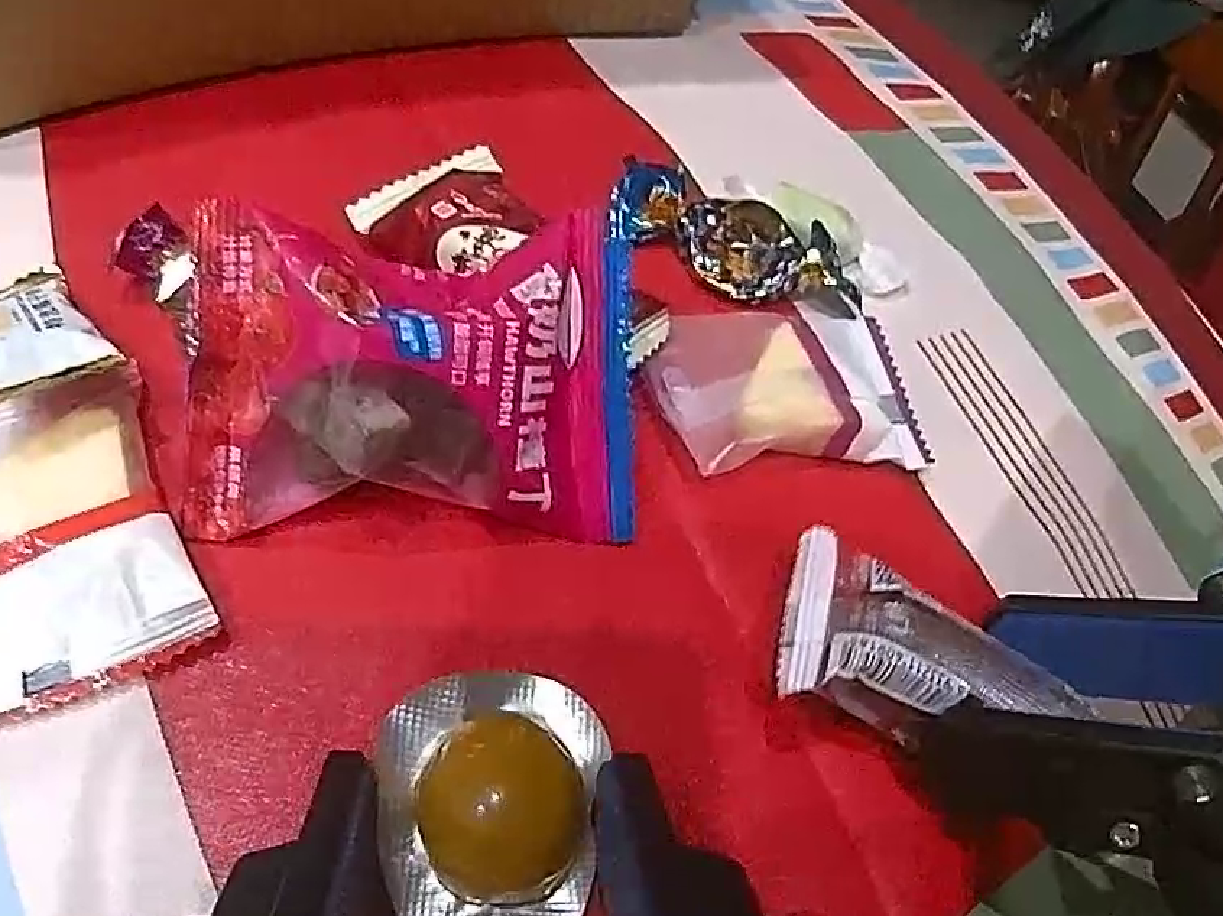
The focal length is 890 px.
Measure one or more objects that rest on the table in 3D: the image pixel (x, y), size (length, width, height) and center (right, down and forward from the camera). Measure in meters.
1. pink snack bag: [320, 367], [0.074, 0.041, 0.037], [-0.032, -0.013, 0.144] m

